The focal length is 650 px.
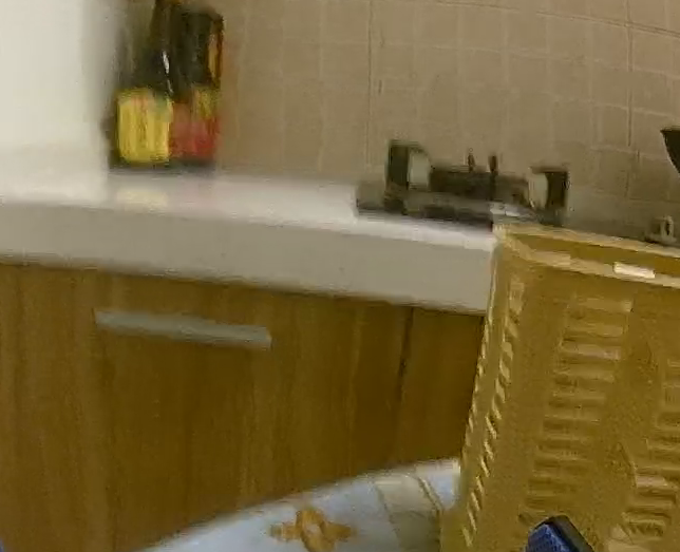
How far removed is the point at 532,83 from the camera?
1.026 meters

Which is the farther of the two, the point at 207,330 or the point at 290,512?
the point at 207,330

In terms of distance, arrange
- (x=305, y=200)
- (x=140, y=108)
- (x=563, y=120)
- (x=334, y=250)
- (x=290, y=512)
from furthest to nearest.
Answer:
(x=563, y=120)
(x=140, y=108)
(x=305, y=200)
(x=334, y=250)
(x=290, y=512)

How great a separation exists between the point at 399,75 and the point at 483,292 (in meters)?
0.649

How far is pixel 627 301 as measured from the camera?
215 mm

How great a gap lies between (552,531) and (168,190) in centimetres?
57.8

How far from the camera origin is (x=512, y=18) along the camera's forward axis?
100.5cm

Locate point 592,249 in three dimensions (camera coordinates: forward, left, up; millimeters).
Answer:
(283, -116, 14)

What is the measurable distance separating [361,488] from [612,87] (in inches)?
36.96

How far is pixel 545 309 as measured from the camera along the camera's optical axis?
0.221m

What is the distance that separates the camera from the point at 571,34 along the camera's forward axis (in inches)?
39.61

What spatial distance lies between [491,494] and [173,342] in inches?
13.07

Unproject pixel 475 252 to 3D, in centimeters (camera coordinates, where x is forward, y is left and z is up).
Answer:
(47.4, -10.0, 1.8)

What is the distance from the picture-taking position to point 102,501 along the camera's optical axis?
0.553 m

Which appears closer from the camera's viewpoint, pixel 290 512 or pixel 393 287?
pixel 290 512

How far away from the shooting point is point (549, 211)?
2.517 feet

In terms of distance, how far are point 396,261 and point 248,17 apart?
710mm

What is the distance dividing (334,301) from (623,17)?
2.804 ft

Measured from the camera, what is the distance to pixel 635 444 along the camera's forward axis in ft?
0.753

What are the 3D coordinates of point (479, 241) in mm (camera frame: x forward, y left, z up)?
(500, -109, 28)

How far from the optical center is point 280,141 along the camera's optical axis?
3.476ft

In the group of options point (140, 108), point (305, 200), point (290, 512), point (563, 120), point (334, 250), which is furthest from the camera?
point (563, 120)
